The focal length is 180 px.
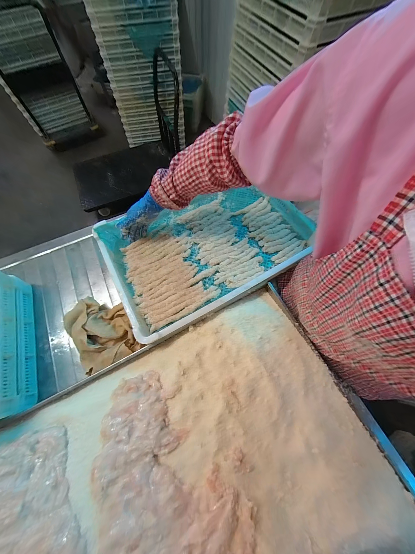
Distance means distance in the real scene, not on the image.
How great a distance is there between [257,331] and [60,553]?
50.0cm

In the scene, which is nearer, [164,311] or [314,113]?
[314,113]

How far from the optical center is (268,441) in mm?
360

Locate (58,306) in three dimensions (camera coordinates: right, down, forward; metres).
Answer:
(-0.492, 0.098, 0.592)

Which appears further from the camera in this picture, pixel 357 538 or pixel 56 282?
pixel 56 282

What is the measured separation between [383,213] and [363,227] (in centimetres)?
2.4

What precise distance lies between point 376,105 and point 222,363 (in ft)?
1.447

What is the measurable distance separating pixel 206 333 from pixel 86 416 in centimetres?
32.5

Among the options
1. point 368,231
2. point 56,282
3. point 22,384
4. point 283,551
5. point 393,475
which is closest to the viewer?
point 368,231

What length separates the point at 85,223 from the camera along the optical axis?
2041 mm

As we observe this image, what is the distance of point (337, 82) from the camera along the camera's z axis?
180 mm

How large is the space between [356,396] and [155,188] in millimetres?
744

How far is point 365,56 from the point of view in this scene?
16.5 centimetres

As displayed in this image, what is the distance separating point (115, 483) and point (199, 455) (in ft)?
0.501

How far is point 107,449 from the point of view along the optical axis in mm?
340

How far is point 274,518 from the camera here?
0.320 meters

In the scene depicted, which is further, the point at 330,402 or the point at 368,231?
the point at 330,402

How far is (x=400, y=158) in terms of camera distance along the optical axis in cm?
17.2

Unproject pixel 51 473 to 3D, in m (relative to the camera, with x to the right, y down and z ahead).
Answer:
(-0.302, 0.380, 0.340)

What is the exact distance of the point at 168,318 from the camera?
484mm

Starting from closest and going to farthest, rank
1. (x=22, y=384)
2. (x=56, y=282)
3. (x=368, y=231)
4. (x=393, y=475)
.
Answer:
(x=368, y=231), (x=393, y=475), (x=22, y=384), (x=56, y=282)

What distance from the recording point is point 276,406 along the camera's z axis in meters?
0.381

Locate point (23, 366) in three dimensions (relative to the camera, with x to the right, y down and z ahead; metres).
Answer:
(-0.502, 0.245, 0.484)
